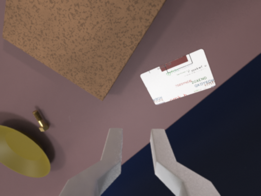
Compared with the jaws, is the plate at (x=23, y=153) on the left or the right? Left.
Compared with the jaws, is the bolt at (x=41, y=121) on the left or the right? Left.
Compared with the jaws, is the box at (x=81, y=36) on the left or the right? Left.
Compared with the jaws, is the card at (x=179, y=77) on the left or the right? Right.
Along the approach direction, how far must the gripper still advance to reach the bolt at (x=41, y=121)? 17.1 cm.
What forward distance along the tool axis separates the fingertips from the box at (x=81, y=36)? 12.2 cm.
